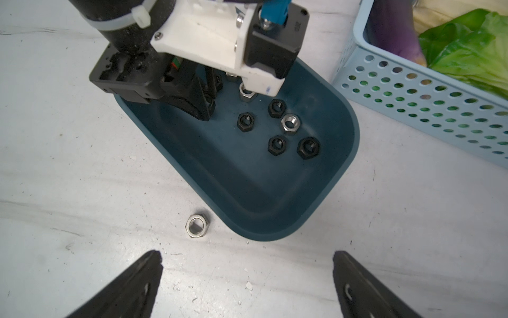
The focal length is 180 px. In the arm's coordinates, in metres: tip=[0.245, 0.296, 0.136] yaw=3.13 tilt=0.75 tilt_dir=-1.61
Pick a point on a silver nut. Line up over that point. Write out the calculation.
Silver nut: pixel (198, 225)
Going straight down, the gripper lands at: (246, 236)
Offset right in the picture ≈ -0.058 m
Offset up in the picture ≈ 0.011 m
Picture right, in the arm's axes = (cos(yaw), sin(yaw)) = (cos(3.13), sin(3.13)) = (-1.000, 0.012)
Picture up, in the arm's axes = (-sin(yaw), cos(yaw)) = (-0.012, -1.000)
Move = offset right * picture right + offset up * picture up = -0.058 * (-1.000, 0.012) + 0.011 * (-0.012, -1.000) = (0.058, -0.012) m
Goal = tip + move = (0.245, 0.296) + (0.058, -0.012) = (0.303, 0.284) m
Length of the move = sqrt(0.058^2 + (-0.012)^2) = 0.059 m
Lined up to begin with (within 0.02 m)? 0.059 >= 0.02, so no
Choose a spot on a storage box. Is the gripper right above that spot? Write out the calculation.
Storage box: pixel (286, 196)
Going straight down, the gripper lands at: (246, 236)
Offset right in the picture ≈ 0.048 m
Offset up in the picture ≈ 0.044 m
Picture right, in the arm's axes = (cos(yaw), sin(yaw)) = (cos(3.13), sin(3.13)) = (-1.000, 0.012)
Picture up, in the arm's axes = (-sin(yaw), cos(yaw)) = (-0.012, -1.000)
Move = offset right * picture right + offset up * picture up = 0.048 * (-1.000, 0.012) + 0.044 * (-0.012, -1.000) = (-0.049, -0.043) m
Goal = tip + move = (0.245, 0.296) + (-0.049, -0.043) = (0.196, 0.253) m
Length of the move = sqrt((-0.049)^2 + (-0.043)^2) = 0.065 m
Lined up (within 0.02 m)? 0.065 >= 0.02, so no
